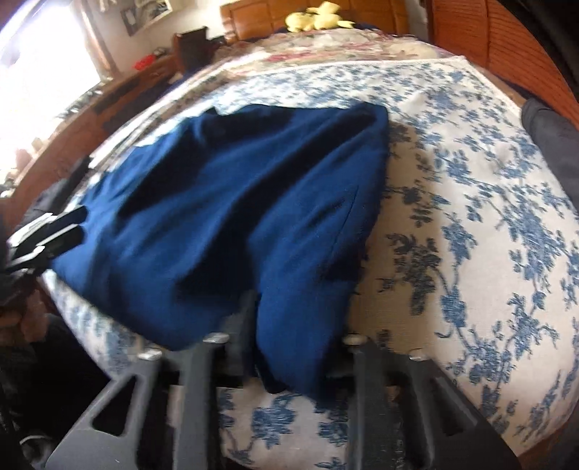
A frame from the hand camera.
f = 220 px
How far away from the viewer does point 121,176 sit?
Answer: 301mm.
Who's closer to the camera, point 394,323 or point 143,95?
Answer: Point 394,323.
camera to point 147,97 longer than camera to point 382,346? Answer yes or no.
Answer: Yes.
please estimate depth for point 368,169
Answer: 146mm.
Compute the depth of point 378,161 in camera coordinates.
Answer: 151mm.
